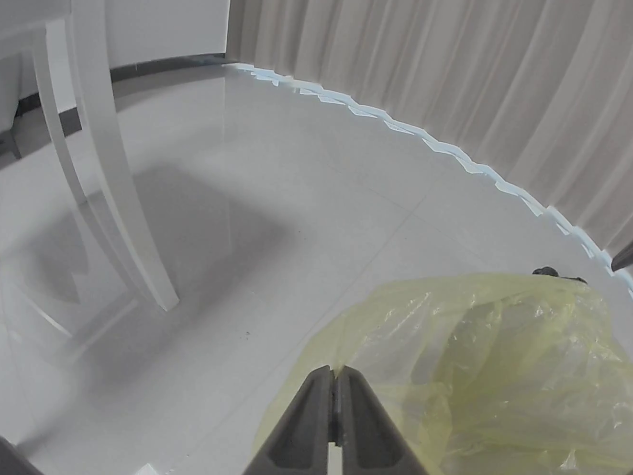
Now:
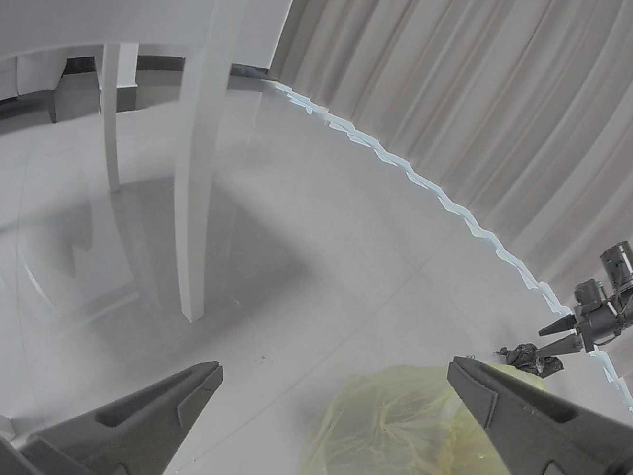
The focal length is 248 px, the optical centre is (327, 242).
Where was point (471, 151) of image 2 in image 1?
[448, 84]
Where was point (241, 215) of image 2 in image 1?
[210, 194]
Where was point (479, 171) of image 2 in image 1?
[460, 104]
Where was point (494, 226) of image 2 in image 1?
[488, 158]
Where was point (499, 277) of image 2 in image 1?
[502, 209]
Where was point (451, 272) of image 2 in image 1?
[449, 210]
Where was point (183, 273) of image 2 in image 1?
[136, 257]
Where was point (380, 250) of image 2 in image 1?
[366, 200]
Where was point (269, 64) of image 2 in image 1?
[224, 48]
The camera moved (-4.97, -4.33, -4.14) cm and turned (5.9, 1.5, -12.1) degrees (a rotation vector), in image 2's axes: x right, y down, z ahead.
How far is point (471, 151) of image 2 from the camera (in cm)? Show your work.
In image 1: (448, 84)
Lens distortion: too large to triangulate
Depth by eye ~ 106.3 cm
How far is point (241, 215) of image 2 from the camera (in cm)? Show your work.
In image 1: (210, 194)
Lens distortion: too large to triangulate
Depth by eye ~ 55.5 cm
